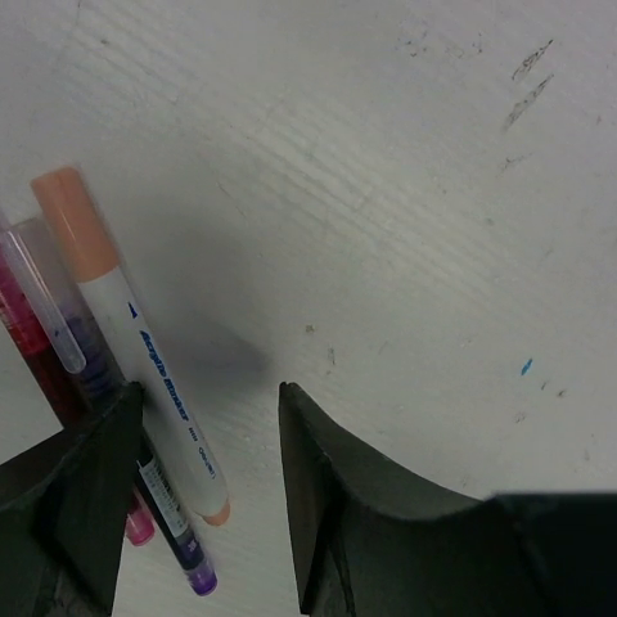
Estimate the orange cap at 63,198's real width, not how big it looks in the image.
Approx. 0.013 metres

Along whichever side is longest, how long is the orange cap at 63,198?
Approx. 0.031 metres

